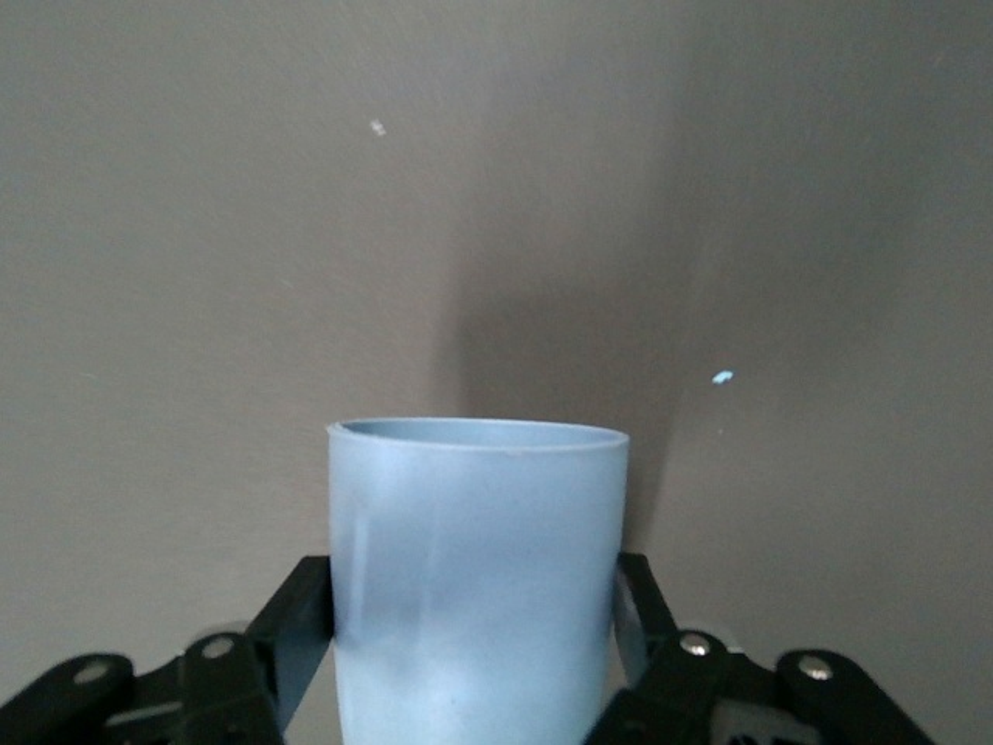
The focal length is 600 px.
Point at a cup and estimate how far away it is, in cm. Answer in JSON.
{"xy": [477, 526], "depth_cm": 12.4}
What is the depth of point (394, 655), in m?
0.132
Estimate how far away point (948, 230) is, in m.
0.220
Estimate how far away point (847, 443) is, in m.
0.230
